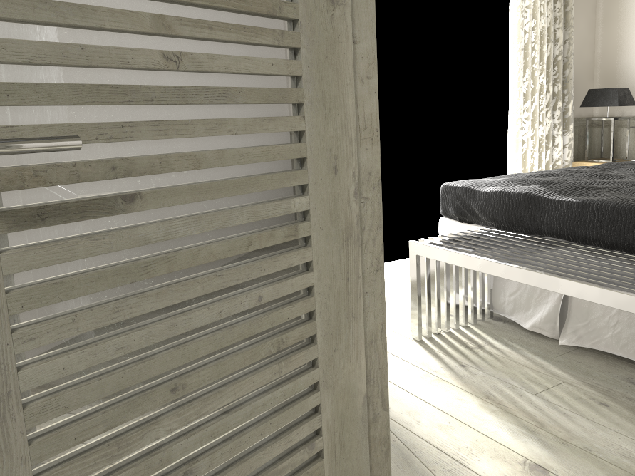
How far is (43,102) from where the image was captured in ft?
3.52

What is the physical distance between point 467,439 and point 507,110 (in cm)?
405

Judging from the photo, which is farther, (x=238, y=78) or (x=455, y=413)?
(x=455, y=413)

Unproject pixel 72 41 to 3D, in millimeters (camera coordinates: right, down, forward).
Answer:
(-412, -335, 1118)

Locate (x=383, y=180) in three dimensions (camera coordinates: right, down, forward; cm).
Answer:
(54, -47, 511)

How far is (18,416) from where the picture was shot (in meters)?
1.09

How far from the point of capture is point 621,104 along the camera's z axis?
5.40 metres

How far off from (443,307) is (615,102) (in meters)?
3.20

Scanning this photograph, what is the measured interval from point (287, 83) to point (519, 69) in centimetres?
444

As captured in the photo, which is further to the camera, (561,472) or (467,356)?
(467,356)

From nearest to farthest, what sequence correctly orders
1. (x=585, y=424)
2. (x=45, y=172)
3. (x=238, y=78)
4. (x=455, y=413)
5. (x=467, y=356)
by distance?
(x=45, y=172), (x=238, y=78), (x=585, y=424), (x=455, y=413), (x=467, y=356)

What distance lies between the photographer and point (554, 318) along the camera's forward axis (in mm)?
3249

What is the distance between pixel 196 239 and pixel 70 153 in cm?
31

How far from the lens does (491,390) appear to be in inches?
109

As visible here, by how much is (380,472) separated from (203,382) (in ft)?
2.71

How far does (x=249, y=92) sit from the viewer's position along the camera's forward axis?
1398mm

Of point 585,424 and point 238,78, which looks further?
point 585,424

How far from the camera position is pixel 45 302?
111 cm

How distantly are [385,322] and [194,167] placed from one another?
815 mm

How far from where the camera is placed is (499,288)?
361cm

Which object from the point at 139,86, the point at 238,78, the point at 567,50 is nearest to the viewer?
the point at 139,86

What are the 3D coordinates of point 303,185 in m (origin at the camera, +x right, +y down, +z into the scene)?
(-0.03, -0.13, 1.58)

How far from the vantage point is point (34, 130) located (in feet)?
3.50
